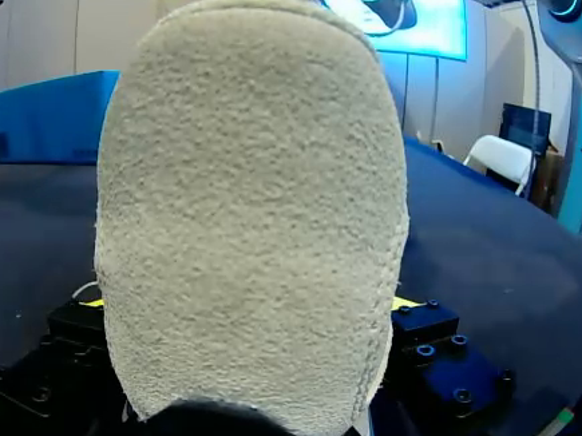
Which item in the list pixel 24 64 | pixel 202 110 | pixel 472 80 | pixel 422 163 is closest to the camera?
pixel 202 110

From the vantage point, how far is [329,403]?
1.94 inches

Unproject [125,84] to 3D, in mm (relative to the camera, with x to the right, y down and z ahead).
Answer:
(-30, -24, 41)

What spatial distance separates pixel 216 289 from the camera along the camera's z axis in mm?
44

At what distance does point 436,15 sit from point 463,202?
172.3cm

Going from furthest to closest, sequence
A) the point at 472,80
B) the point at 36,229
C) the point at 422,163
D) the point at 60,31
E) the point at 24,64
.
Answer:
the point at 472,80 → the point at 60,31 → the point at 24,64 → the point at 422,163 → the point at 36,229

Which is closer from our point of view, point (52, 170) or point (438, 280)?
point (438, 280)

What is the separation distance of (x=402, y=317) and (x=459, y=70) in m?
2.555

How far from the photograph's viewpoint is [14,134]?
0.979 ft

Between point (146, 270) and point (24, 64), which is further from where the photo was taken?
point (24, 64)

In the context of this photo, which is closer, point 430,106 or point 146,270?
point 146,270

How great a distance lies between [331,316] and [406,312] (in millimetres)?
44

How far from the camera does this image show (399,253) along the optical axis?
0.178 feet

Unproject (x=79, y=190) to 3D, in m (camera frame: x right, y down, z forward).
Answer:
(-0.239, -0.025, 0.256)

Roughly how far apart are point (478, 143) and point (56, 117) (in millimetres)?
1558

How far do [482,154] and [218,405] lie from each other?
1.475 metres

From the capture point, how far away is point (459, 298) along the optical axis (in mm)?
157

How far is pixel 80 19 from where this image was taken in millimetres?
1443

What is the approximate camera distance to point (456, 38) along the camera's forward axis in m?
1.277

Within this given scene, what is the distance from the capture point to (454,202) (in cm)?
31.3

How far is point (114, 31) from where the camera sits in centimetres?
174.7

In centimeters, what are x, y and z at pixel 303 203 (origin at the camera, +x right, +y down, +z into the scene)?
(0.2, -0.2, 4.6)

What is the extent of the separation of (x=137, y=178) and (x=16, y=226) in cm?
25.4
